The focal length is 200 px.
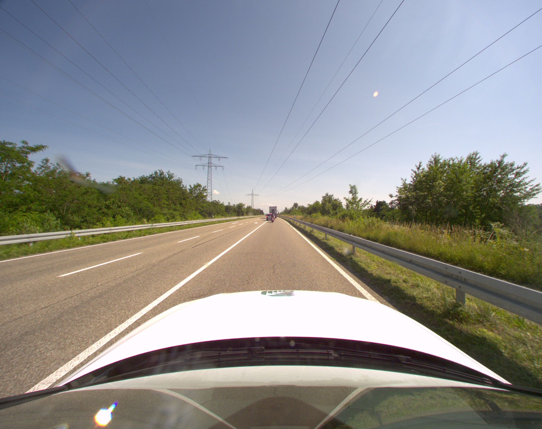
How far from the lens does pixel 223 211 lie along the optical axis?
59727 millimetres

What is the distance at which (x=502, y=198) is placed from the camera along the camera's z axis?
1746 cm

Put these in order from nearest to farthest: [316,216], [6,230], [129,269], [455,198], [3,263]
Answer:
[129,269], [3,263], [6,230], [455,198], [316,216]

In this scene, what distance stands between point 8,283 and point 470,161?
102 ft

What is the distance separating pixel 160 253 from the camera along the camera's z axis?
797 centimetres

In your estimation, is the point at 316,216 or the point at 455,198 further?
the point at 316,216

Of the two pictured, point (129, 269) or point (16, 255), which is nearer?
point (129, 269)

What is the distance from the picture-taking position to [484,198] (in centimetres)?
1725

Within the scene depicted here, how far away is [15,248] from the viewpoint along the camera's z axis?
7761 mm

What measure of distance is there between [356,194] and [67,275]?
2462cm

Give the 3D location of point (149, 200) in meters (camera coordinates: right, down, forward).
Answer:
(-18.54, -1.84, 30.05)

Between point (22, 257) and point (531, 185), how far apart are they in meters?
32.6

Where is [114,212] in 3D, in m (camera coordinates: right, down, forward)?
(-17.43, -0.10, 22.06)

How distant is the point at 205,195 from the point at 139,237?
3456 cm

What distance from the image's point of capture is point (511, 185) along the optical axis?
55.1ft

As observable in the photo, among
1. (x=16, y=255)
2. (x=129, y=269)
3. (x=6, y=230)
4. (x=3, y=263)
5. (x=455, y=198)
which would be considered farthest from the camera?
(x=455, y=198)

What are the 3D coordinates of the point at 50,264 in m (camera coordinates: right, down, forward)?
(-7.04, 1.58, 6.35)

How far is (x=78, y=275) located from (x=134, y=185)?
3360 cm

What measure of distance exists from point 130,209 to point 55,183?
8793 millimetres

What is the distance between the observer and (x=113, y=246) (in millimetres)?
9974

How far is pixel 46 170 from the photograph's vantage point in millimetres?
19239

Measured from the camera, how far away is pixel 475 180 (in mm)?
17764

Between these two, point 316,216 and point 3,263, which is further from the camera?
point 316,216
